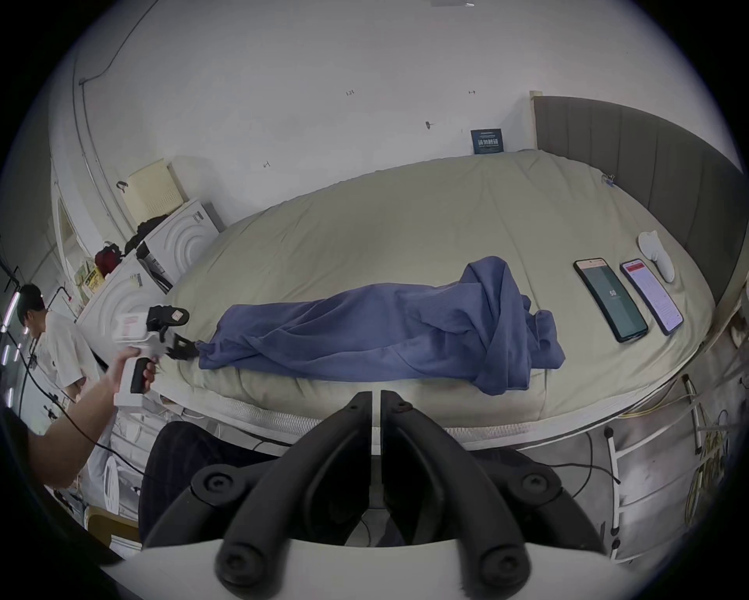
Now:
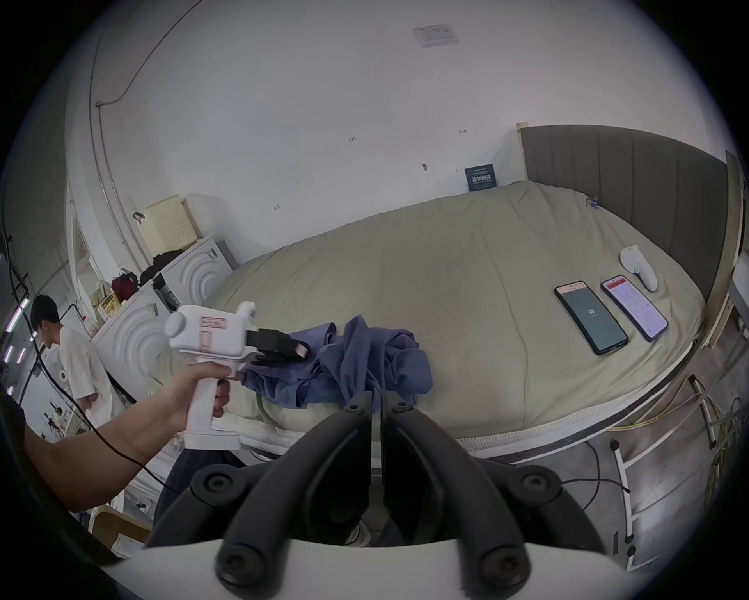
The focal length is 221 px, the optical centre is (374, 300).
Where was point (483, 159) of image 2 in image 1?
[491, 123]
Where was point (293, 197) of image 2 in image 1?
[283, 153]
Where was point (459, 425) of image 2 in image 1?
[471, 414]
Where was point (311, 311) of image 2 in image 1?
[299, 273]
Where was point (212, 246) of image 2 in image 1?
[198, 209]
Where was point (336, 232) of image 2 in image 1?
[329, 189]
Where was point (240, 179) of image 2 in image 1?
[228, 137]
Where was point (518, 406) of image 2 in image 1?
[538, 394]
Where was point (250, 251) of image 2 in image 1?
[238, 212]
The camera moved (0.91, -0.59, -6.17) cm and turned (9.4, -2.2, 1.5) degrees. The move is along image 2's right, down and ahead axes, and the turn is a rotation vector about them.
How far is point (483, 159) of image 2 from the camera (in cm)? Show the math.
In image 1: (491, 123)
Lens distortion: too large to triangulate
Depth ≈ 99.3 cm
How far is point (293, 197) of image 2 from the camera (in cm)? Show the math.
In image 1: (283, 153)
Lens distortion: too large to triangulate
Depth ≈ 127.7 cm
